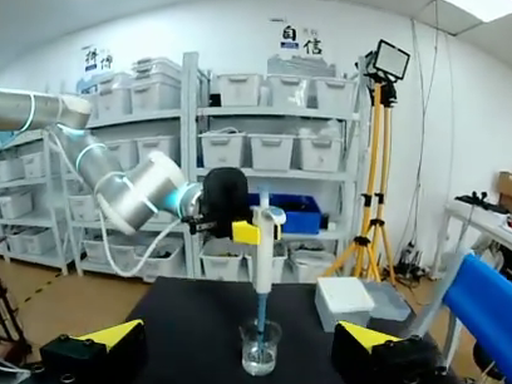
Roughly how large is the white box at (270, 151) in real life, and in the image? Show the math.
Physical size: about 24.5 cm
Edge pixels: (252, 151), (291, 153)
Size in the image = sqrt((291 - 252)^2 + (153 - 151)^2) = 39 px
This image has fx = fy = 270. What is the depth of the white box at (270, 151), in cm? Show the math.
Distance = focal length * physical size / size in the image = 270 * 24.5 / 39 = 169.6 cm
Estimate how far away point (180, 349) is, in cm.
46.5
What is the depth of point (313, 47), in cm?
184.2
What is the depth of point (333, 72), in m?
1.89
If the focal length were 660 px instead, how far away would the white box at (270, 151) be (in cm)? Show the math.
Distance = focal length * physical size / size in the image = 660 * 24.5 / 39 = 414.6 cm
